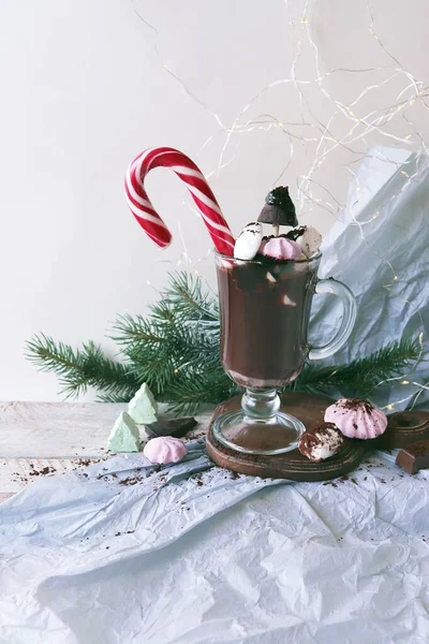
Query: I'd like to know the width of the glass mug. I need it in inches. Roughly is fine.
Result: 3 inches.
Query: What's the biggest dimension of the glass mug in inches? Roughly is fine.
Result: 6 inches.
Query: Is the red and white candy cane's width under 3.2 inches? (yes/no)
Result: Yes.
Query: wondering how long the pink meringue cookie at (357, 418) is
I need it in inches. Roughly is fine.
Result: 2 inches.
